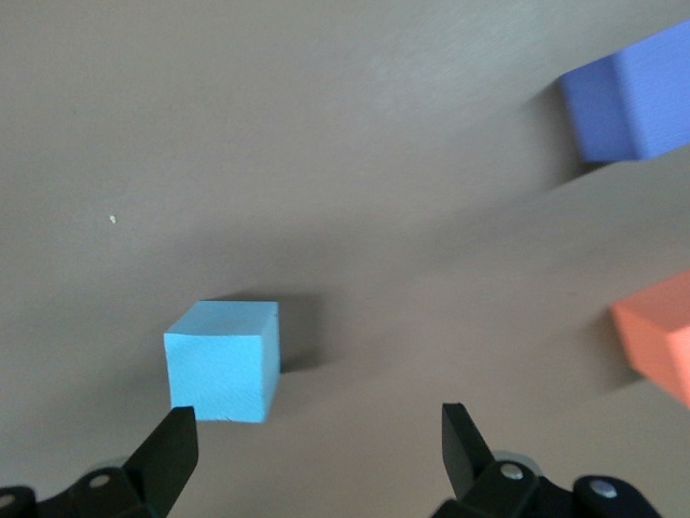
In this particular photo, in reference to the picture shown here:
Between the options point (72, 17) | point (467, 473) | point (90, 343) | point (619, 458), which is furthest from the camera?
point (619, 458)

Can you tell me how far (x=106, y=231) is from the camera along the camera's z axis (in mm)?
289

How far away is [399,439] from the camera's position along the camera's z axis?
329mm

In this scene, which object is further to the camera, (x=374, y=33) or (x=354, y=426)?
(x=354, y=426)

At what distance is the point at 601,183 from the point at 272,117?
0.225 metres

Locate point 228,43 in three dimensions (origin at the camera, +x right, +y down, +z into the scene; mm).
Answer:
(-76, -137, 261)

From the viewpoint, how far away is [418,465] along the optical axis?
33.4cm

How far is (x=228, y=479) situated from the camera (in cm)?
33.6

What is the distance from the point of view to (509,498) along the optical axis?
9.4cm

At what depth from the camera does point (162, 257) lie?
0.964 ft

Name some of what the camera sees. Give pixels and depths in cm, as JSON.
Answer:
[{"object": "purple block", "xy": [631, 103], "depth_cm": 21.3}, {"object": "blue block", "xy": [223, 359], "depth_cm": 22.5}]

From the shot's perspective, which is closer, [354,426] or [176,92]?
[176,92]

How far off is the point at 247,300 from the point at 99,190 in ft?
0.410

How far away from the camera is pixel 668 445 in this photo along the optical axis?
32.8 cm

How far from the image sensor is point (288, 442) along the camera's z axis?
32.9 cm

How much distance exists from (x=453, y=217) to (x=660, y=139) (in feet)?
0.394

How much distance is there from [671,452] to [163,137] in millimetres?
450

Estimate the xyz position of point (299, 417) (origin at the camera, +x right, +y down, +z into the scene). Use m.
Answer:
(-0.038, 0.122, 0.324)
